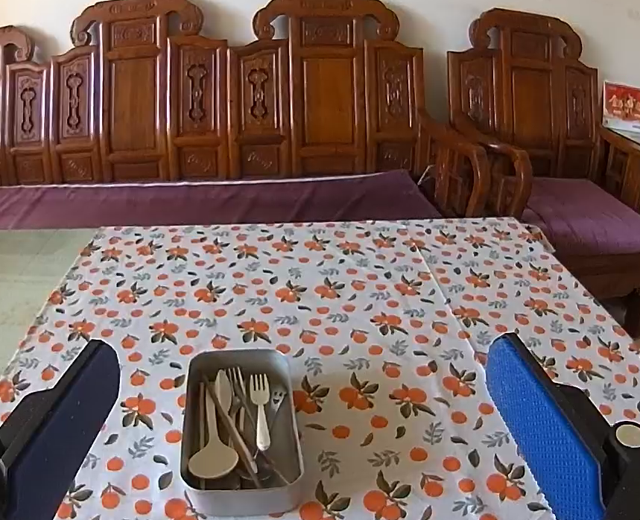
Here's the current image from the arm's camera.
**Which of the spot at (581, 361) and the spot at (50, 38) is the camera farther from?**
the spot at (50, 38)

**Which of the spot at (41, 362) and the spot at (404, 71) is the camera farther from?**
the spot at (404, 71)

**what's the real distance the spot at (404, 71) to the spot at (127, 153)**
104 cm

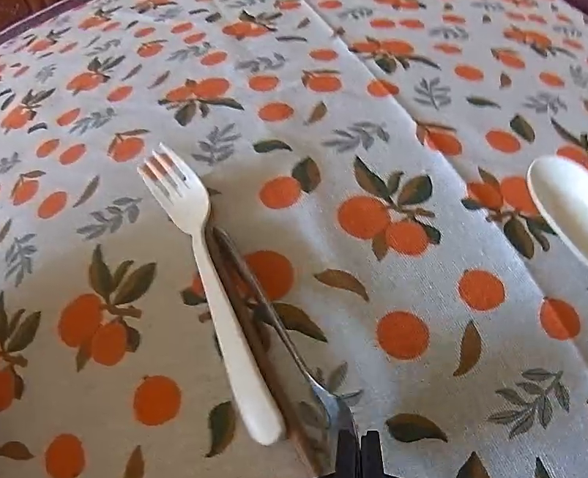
**Which of the spot at (247, 343) and the spot at (433, 128) is the camera farther from?**
the spot at (433, 128)

**Which of the spot at (206, 181) and the spot at (69, 393) is the camera farther from?**
the spot at (206, 181)

**what's the real distance the spot at (23, 272) to the spot at (135, 36)**
26 cm

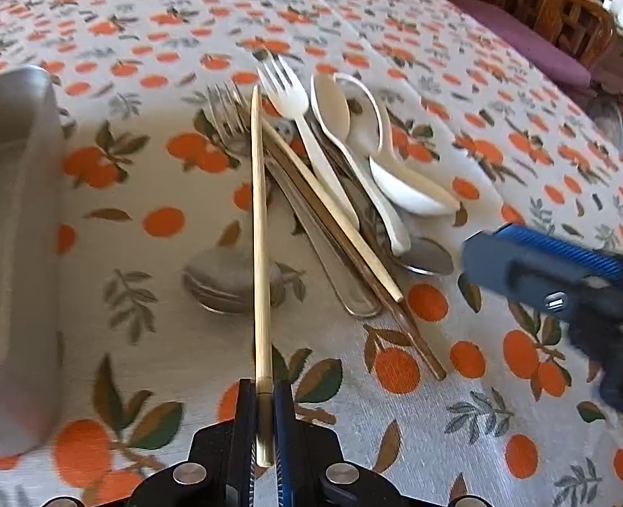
**Which of the spot at (38, 325) and the spot at (355, 15) is the camera farther from?**
the spot at (355, 15)

**Which of the spot at (467, 272) and the spot at (405, 266) is the camera farther from?**
the spot at (405, 266)

**what's the real distance the spot at (38, 325) to the spot at (467, 272)**
15 cm

